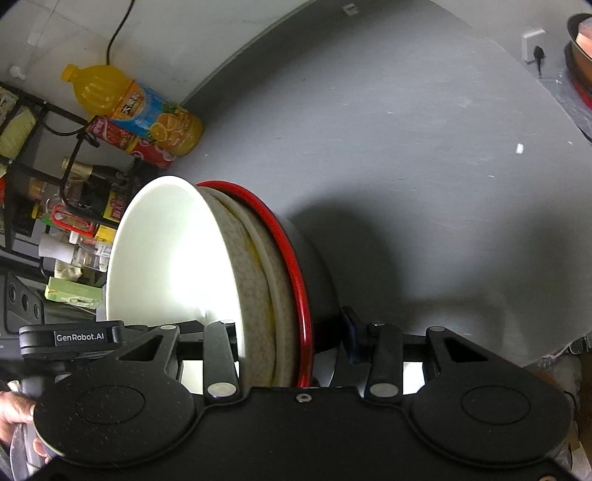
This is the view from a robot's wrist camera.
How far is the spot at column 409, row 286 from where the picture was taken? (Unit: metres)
0.184 metres

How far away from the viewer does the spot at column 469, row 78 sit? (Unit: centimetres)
18.5 centimetres

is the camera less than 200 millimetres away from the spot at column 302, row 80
no

